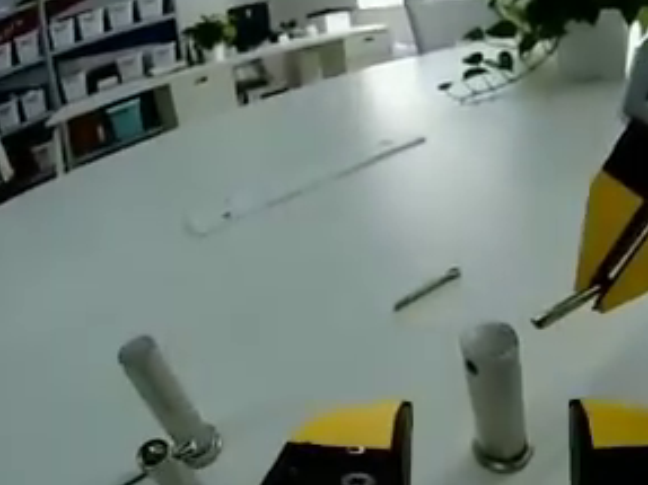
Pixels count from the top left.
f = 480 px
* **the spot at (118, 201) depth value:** 61.5 centimeters.
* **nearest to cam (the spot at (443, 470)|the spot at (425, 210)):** The spot at (443, 470).
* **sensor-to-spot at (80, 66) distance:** 434.4 centimeters.
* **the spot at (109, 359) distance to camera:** 30.2 centimeters.
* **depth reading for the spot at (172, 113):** 287.5 centimeters.
